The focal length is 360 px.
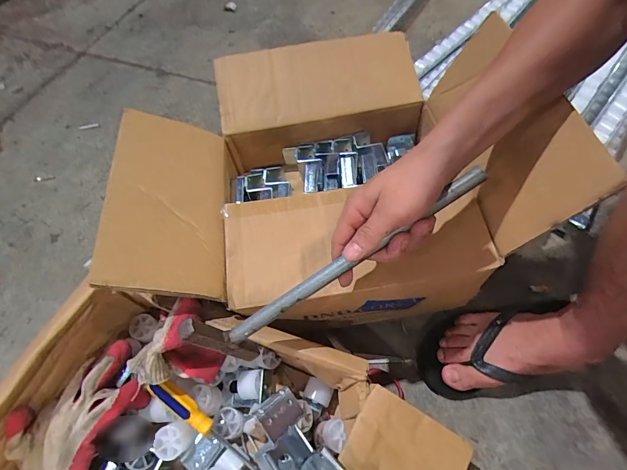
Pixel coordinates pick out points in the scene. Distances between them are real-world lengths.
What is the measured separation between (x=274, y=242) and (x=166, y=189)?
15.0 cm

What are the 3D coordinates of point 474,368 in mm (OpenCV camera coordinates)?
(203, 168, 457)

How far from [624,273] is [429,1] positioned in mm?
1020

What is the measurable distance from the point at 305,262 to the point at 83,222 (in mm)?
464

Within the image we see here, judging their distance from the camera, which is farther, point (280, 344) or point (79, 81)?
point (79, 81)

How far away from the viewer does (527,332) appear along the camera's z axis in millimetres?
462

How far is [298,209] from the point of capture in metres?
0.456

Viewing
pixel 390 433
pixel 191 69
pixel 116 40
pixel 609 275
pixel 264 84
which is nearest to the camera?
pixel 609 275

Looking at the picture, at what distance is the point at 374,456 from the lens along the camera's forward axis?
355 mm

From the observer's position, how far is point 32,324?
538mm

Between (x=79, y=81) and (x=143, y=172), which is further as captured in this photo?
(x=79, y=81)

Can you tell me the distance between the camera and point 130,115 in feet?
1.604

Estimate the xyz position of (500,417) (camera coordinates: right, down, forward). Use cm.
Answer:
(24.0, 23.5, 46.8)

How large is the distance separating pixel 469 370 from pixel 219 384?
1.034ft

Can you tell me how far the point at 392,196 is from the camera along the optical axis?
0.306 metres

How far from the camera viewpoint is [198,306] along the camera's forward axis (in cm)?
41.1

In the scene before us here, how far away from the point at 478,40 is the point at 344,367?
16.72 inches

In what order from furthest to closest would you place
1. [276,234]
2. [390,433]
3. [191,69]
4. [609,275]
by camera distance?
[191,69] → [276,234] → [390,433] → [609,275]

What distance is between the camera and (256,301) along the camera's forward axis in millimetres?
405

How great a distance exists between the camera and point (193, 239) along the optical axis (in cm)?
42.8

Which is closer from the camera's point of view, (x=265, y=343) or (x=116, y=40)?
(x=265, y=343)

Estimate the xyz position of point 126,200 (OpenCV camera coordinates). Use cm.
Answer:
(-21.5, -4.0, 41.9)

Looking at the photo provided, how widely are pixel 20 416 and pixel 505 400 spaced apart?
56.7cm
